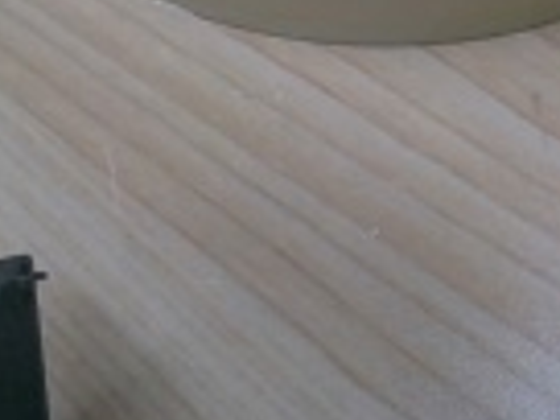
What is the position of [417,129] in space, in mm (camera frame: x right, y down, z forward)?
(19, -11, 123)

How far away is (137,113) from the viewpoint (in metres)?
0.126

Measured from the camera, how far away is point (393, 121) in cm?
12.4

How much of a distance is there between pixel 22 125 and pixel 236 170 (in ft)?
0.101

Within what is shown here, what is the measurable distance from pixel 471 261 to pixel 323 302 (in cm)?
2.0

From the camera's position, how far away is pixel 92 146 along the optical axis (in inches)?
4.85

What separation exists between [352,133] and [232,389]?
3.9cm

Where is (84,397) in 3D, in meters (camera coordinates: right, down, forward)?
(-0.023, 0.022, 0.105)

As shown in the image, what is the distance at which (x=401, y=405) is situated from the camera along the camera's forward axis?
0.103 metres

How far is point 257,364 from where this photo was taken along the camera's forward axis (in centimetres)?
10.6

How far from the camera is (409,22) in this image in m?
0.125

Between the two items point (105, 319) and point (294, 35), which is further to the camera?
point (294, 35)

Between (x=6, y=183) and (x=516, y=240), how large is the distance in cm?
6.7

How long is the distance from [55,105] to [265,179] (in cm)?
3.2

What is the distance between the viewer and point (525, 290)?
0.361 feet

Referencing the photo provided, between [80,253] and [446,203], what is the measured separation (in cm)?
4.8

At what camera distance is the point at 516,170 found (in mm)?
119

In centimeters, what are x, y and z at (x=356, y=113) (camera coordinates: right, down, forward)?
(1.1, -1.3, 12.5)

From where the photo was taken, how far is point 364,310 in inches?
4.30
